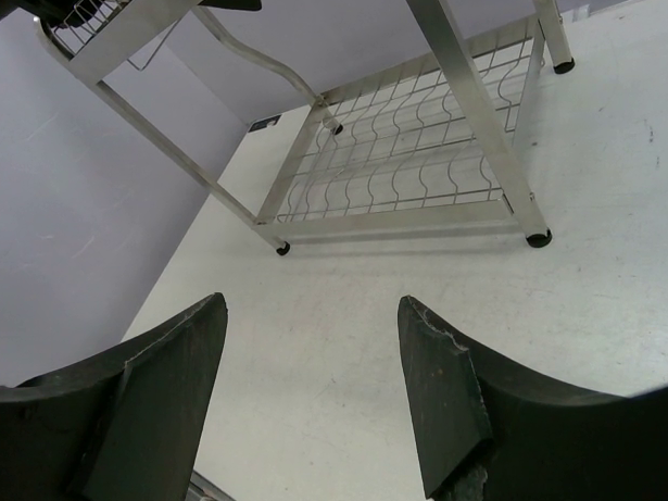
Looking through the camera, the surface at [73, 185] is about 818 millimeters away.
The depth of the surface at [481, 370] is 81 millimeters.
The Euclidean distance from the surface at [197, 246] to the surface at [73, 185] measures 261 millimeters.
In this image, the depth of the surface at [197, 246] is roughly 878 millimeters.
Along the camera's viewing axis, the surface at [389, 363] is 451 millimeters out.
